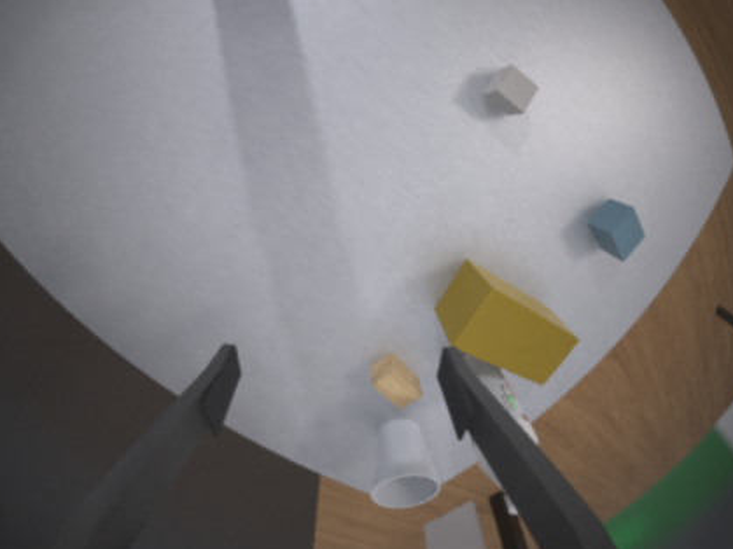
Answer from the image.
the cup at pixel (403, 460) ↔ the block at pixel (502, 326) distance	165 mm.
pixel (632, 380) camera distance	1456 mm.
the cup at pixel (403, 460) depth	288 mm.
est. distance pixel (272, 177) to pixel (579, 56)	298 mm.
